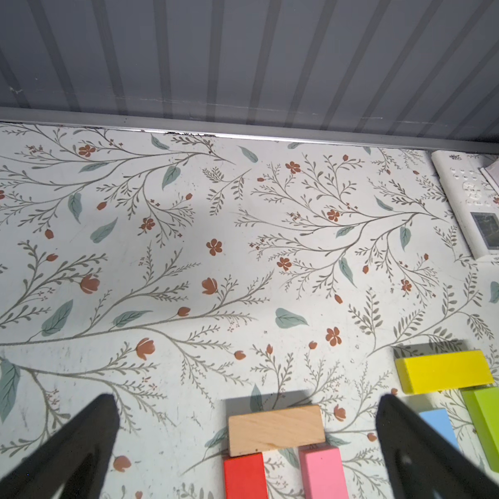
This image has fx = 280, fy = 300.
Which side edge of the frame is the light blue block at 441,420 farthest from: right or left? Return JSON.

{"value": "left"}

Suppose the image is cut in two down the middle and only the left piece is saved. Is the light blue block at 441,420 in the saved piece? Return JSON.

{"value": "no"}

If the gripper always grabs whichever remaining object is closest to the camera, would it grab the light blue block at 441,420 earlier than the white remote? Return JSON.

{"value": "yes"}

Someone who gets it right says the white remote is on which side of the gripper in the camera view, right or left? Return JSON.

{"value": "right"}

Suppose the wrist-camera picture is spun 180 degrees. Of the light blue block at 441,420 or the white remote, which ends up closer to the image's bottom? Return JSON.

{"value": "the white remote"}

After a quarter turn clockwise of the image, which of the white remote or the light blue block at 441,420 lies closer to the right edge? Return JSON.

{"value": "the white remote"}

